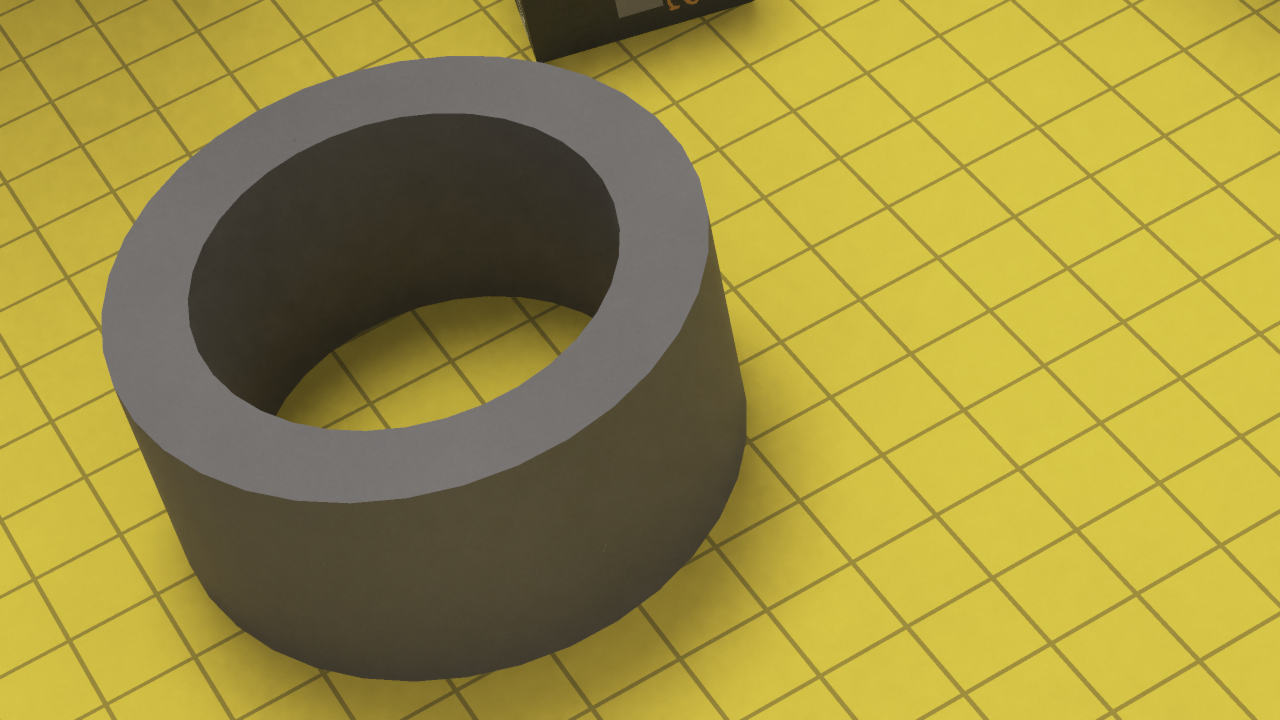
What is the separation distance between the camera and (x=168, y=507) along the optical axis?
1.742 feet

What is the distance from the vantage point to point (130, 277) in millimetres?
533

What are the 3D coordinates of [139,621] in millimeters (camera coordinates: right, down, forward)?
(-89, 47, 543)

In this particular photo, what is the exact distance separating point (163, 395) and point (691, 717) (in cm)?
10.4

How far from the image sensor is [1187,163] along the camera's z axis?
1.897 ft

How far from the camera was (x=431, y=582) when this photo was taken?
50.3 centimetres

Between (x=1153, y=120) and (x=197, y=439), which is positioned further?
(x=1153, y=120)

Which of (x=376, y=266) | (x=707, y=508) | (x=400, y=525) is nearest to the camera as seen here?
(x=400, y=525)

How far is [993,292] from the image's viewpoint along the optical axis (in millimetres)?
564

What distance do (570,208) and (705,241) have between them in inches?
1.76

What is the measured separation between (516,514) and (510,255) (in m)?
0.090

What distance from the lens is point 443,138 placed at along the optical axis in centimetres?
55.4

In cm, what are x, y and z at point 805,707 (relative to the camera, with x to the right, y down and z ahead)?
(2.8, 5.8, 50.7)

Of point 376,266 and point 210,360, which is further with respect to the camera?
point 376,266

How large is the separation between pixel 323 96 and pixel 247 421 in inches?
3.12

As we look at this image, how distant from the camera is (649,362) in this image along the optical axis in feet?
1.638

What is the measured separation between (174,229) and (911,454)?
0.137 meters

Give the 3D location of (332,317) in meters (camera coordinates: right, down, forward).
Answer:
(-0.058, -0.008, 0.576)

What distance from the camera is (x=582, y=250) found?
561 millimetres

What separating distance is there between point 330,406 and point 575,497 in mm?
87

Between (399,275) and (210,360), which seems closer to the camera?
(210,360)

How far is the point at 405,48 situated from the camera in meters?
0.638

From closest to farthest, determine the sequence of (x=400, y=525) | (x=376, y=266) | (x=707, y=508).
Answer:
1. (x=400, y=525)
2. (x=707, y=508)
3. (x=376, y=266)
